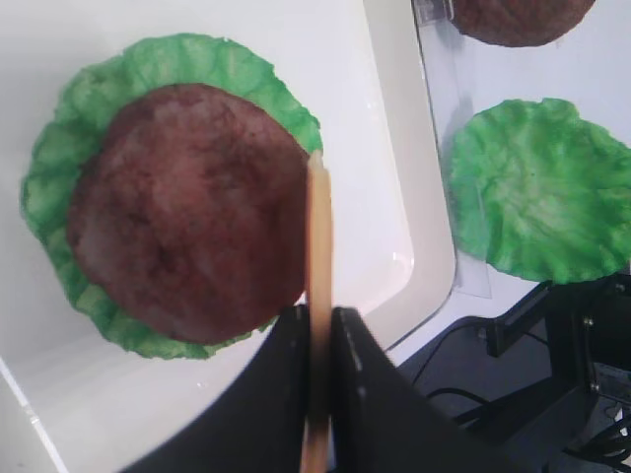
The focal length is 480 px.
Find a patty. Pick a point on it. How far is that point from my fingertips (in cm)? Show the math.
Where the fingertips would meet: at (320, 325), depth ≈ 12.1 cm
Patty: at (188, 211), depth ≈ 16.3 cm
Forward = object depth - fingertip depth = 16.3 - 12.1 = 4.2 cm
Right of the fingertips ≈ -4.4 cm
Down from the fingertips ≈ -2.9 cm
Straight-line distance = √(forward² + right² + down²) = √(4.2² + (-4.4)² + (-2.9)²) = 6.7 cm
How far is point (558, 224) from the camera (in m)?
0.29
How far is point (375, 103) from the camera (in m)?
0.27
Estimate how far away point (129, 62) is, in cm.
16.8
